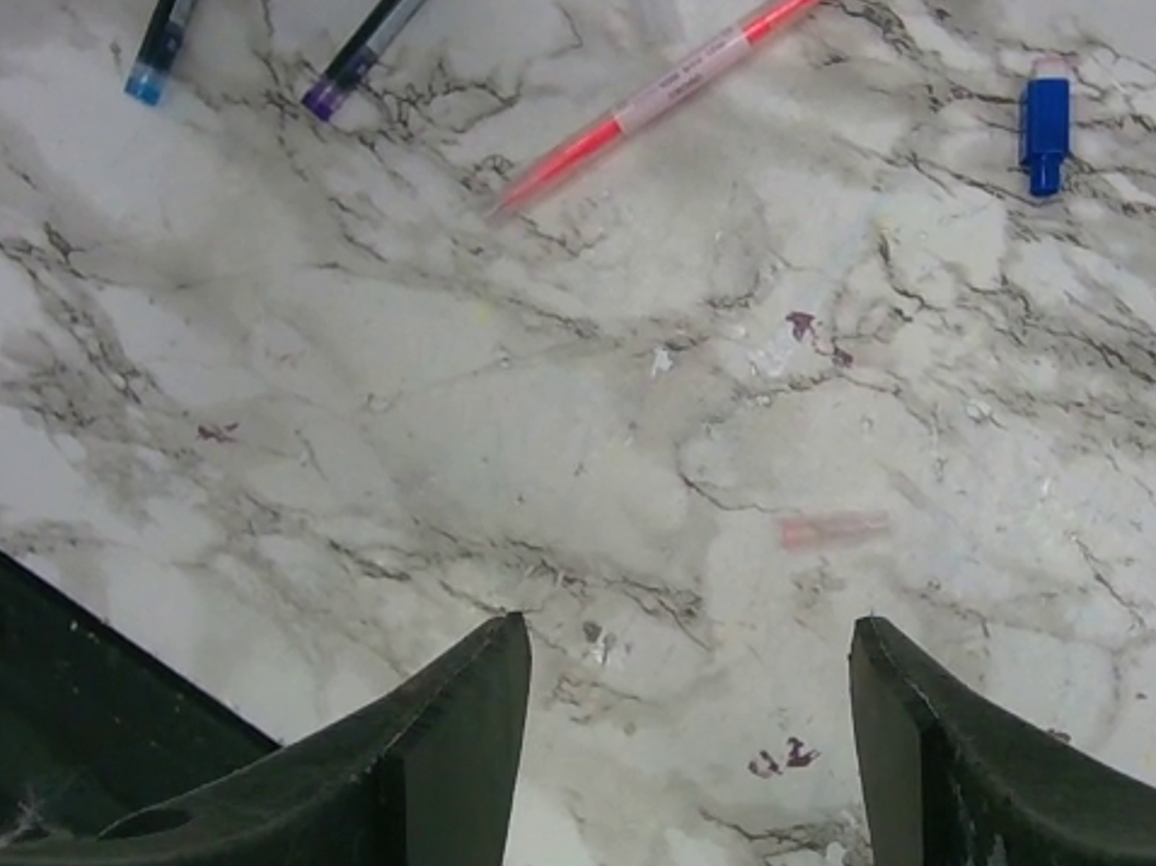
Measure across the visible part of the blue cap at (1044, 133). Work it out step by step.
True span ≈ 3.6 cm
Edges: (1044, 76), (1044, 197)
Span in the image = 197 - 76 = 121 px
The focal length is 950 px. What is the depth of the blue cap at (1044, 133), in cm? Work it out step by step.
Depth = focal length · true span / span in the image = 950 · 3.6 / 121 = 28.3 cm
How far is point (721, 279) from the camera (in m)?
0.304
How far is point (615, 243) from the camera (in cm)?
30.7
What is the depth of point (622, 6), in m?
0.308
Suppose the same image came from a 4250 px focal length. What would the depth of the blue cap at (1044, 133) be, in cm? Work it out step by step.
Depth = focal length · true span / span in the image = 4250 · 3.6 / 121 = 126.4 cm
